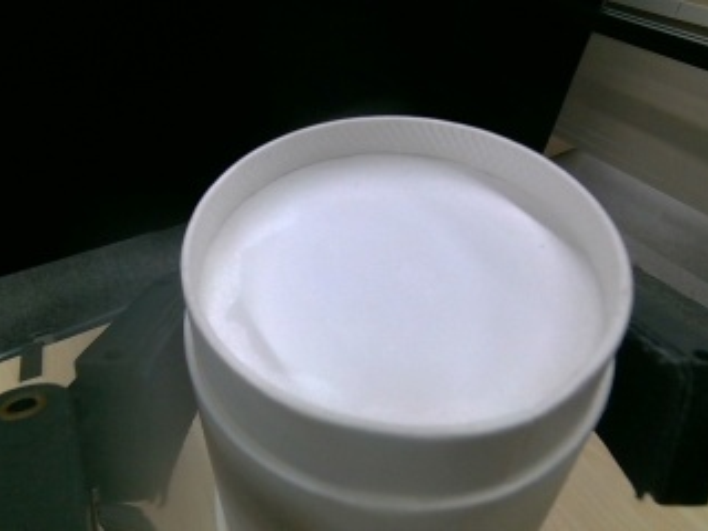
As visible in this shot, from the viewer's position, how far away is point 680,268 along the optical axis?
1523 mm

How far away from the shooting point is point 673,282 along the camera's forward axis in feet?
5.066

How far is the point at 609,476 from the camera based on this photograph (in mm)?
402

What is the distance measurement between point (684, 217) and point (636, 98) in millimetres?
405

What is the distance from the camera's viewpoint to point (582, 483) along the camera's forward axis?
1.307ft

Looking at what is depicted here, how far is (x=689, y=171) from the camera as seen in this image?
52.16 inches

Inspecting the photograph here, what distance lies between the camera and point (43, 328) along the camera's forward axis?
123.3 centimetres

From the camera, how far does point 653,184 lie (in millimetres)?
1417

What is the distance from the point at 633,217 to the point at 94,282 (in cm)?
170.3

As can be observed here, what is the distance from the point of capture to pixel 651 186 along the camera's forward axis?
1424 millimetres

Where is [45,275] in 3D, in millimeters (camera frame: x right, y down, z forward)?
(-896, 28, 1358)

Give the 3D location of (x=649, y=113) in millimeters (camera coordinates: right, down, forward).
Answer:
(825, -425, 1364)

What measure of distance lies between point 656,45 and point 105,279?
4.721 ft

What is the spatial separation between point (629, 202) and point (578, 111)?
1.153 feet

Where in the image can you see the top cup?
[401,299]
